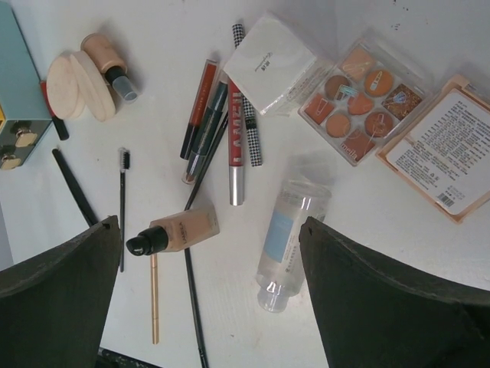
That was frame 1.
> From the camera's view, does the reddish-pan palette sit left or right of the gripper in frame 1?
Right
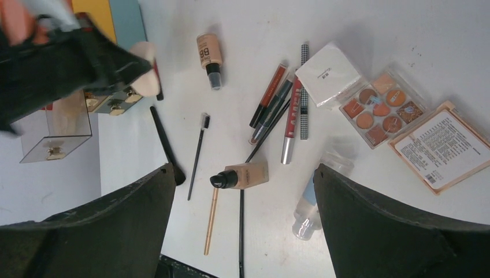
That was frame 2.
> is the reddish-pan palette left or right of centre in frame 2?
Right
